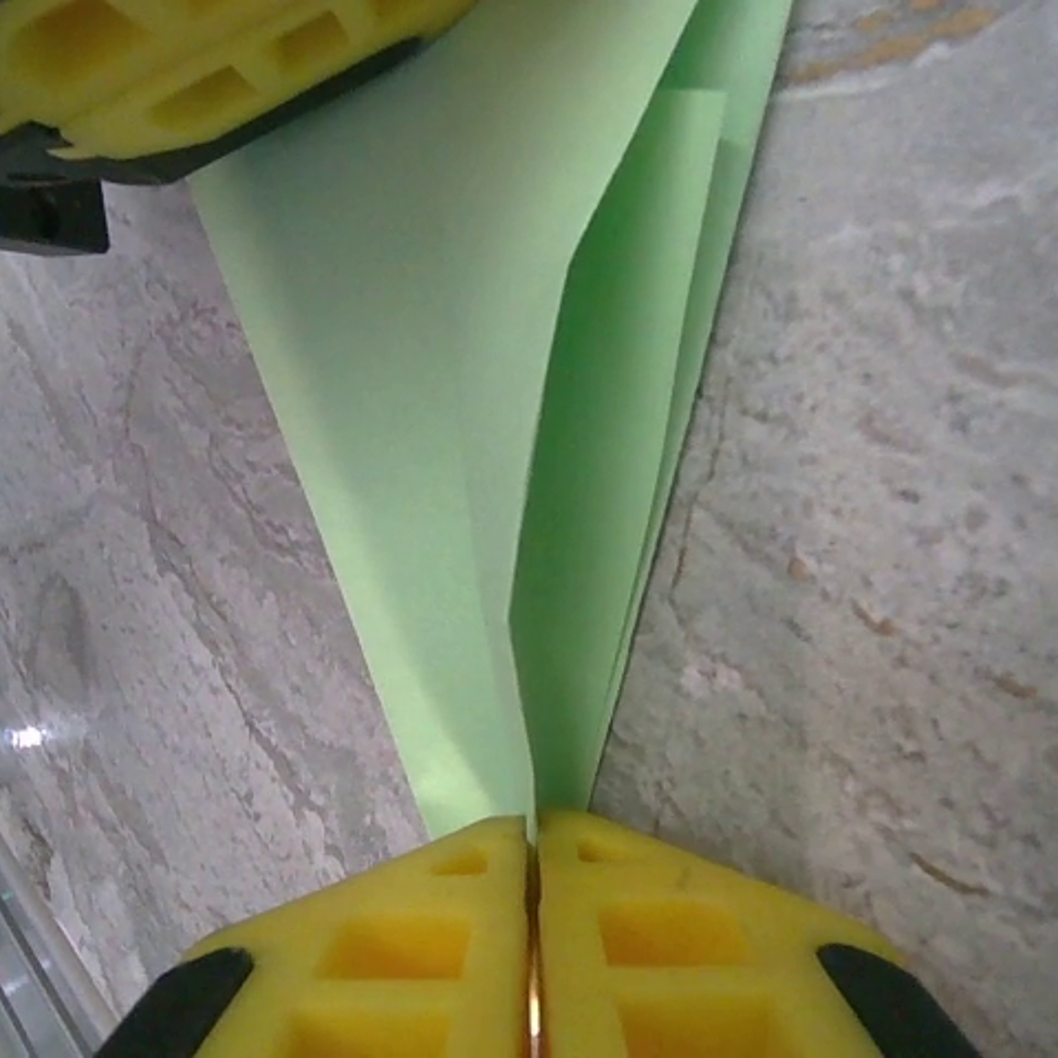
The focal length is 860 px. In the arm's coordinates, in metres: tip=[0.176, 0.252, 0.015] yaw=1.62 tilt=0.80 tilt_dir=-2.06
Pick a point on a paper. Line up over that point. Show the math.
Paper: pixel (459, 441)
Spot straight below the gripper: (555, 846)
Error right in the image ~ -0.010 m
Error up in the image ~ 0.045 m
Image right, in the arm's axes = (cos(yaw), sin(yaw)) = (cos(1.62), sin(1.62)) = (-0.049, 0.999)
Image up, in the arm's axes = (-sin(yaw), cos(yaw)) = (-0.999, -0.049)
Move = error right * image right + error up * image up = -0.010 * (-0.049, 0.999) + 0.045 * (-0.999, -0.049) = (-0.044, -0.012) m
Target = tip + move = (0.176, 0.252) + (-0.044, -0.012) = (0.132, 0.240) m
Length of the move = sqrt((-0.044)**2 + (-0.012)**2) = 0.046 m
Lined up to begin with (within 0.02 m)? 0.046 >= 0.02, so no
